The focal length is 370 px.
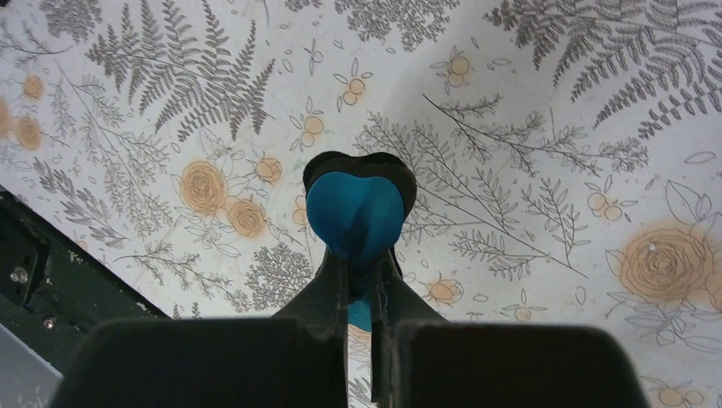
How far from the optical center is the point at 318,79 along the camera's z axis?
0.230 meters

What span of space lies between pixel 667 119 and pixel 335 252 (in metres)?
0.183

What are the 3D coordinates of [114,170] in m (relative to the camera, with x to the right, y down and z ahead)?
(-0.197, -0.030, 0.288)

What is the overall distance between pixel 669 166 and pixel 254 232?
24.8 centimetres

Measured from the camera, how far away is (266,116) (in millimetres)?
244

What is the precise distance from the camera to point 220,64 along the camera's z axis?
0.809 feet

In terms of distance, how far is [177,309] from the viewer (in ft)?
0.966

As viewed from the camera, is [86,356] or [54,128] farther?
[54,128]

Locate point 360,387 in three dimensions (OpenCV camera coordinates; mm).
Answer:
(-3, 126, 260)

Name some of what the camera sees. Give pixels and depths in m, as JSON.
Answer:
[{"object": "blue eraser", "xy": [352, 212], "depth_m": 0.114}]

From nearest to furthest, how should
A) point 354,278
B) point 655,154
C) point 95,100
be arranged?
point 354,278 → point 655,154 → point 95,100

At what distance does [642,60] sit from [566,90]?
0.036m

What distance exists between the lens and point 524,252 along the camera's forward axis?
21.4 cm

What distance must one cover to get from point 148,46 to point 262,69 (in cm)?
9.3

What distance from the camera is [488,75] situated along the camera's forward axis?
203 mm

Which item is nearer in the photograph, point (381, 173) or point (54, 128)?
point (381, 173)

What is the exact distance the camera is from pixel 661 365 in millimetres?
204

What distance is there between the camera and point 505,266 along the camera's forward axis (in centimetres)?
21.8
